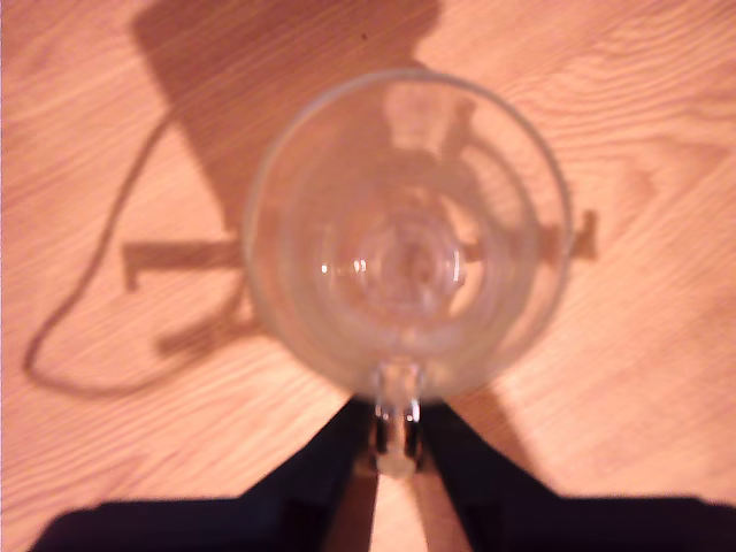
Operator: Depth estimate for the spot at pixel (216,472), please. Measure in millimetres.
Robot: Approx. 227 mm
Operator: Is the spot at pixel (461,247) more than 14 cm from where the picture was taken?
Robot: Yes
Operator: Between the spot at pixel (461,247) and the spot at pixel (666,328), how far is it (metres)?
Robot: Approx. 0.090 m
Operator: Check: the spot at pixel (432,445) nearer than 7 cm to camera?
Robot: No
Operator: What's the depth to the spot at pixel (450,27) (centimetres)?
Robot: Approx. 20.4 cm
